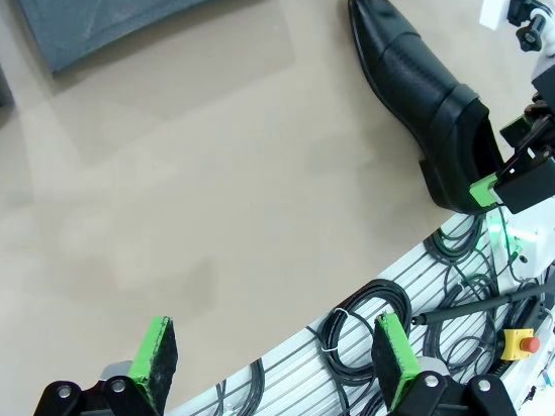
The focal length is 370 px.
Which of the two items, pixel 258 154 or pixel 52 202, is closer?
pixel 52 202

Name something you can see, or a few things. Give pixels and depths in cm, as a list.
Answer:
- shoe (415, 78): 31.8 cm

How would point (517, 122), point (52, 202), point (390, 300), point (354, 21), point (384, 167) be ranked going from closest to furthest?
point (52, 202), point (517, 122), point (354, 21), point (384, 167), point (390, 300)

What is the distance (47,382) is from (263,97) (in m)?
0.336

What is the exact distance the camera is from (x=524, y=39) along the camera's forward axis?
6.89 inches

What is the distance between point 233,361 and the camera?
33.4 centimetres

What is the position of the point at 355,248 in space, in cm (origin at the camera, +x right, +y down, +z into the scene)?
(8.1, 4.2, 37.4)

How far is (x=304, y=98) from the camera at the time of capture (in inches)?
13.30

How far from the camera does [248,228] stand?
1.077 feet

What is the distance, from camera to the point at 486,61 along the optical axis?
0.440 metres

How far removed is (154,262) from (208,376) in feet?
0.417

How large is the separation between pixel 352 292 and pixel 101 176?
273 millimetres

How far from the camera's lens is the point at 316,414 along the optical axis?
1.797ft

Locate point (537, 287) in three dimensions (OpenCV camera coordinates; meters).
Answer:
(0.659, 0.191, 0.742)

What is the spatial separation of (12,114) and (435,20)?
47.8cm

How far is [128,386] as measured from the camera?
0.291 ft

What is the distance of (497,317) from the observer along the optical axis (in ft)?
2.356

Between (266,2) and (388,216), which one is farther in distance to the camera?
(388,216)
